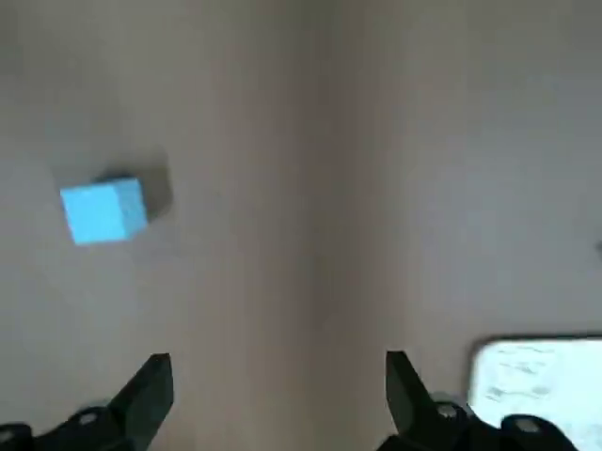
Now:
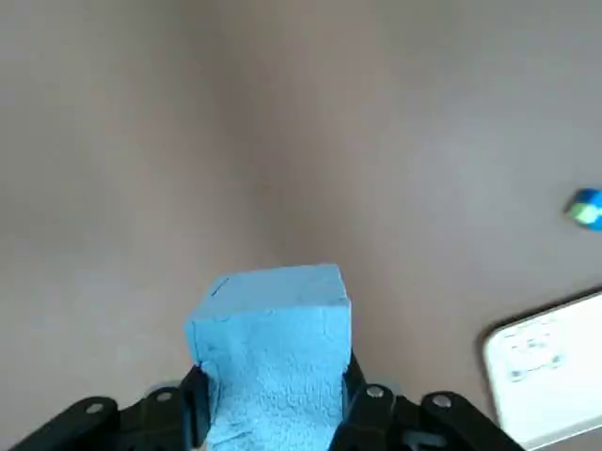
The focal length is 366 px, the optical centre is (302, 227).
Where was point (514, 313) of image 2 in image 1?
[517, 331]
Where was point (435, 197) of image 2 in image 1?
[483, 189]
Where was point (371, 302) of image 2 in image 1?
[385, 273]
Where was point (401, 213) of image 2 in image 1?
[445, 194]
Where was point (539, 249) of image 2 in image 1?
[563, 276]
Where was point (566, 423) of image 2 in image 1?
out of view
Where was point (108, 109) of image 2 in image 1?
out of view
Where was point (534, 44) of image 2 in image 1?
out of view
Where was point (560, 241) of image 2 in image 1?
[585, 275]
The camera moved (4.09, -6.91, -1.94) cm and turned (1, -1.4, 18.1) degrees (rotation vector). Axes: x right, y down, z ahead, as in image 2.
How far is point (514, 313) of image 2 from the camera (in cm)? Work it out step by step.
Match in image 1: (517, 331)
Lens distortion: small
Without the rotation = (517, 331) rotated by (-1, 1.4, -18.1) degrees = (553, 265)
Disparity in y = 265 - 313 = -48 px
Pixels from centre = 265 - 227 = 38 px
Depth = (focal length * move down - pixels from centre * move ahead) / disparity = (366 * (-6.91) - 38 * (-1.94)) / (-48) = (-2529.06 - (-73.72)) / (-48) = -2455.34 / (-48) = 51.2 cm
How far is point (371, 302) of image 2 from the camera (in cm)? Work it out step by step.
Match in image 1: (385, 273)
Lens distortion: small
Without the rotation = (385, 273) rotated by (-1, 1.4, -18.1) degrees = (406, 250)
Disparity in y = 250 - 302 = -52 px
Pixels from centre = 250 - 227 = 23 px
Depth = (focal length * move down - pixels from centre * move ahead) / disparity = (366 * (-6.91) - 23 * (-1.94)) / (-52) = (-2529.06 - (-44.62)) / (-52) = -2484.44 / (-52) = 47.8 cm
